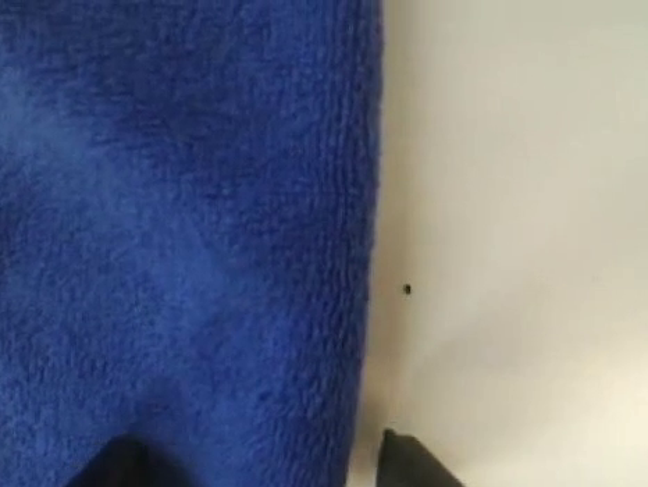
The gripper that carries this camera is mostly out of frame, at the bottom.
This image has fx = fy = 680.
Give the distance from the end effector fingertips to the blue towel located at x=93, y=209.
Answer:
55 mm
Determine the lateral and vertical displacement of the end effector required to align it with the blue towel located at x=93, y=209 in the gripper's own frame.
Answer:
28 mm left, then 47 mm up
